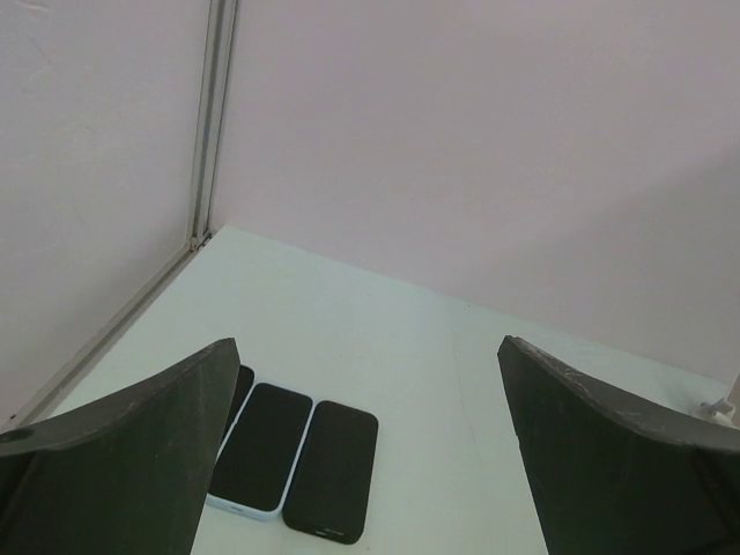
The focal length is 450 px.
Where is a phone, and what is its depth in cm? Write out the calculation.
Pixel: (330, 488)
Opposite edges: (298, 461), (369, 482)
Apparent size = √((369 - 298)² + (482 - 461)²) = 74 px
Physical size ≈ 7.5 cm
Depth = focal length · physical size / apparent size = 450 · 7.5 / 74 = 45.6 cm
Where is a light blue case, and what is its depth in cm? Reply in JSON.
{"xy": [222, 503], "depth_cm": 39.7}
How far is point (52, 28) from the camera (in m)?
0.36
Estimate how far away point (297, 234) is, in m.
0.80
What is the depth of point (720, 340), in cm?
83.0
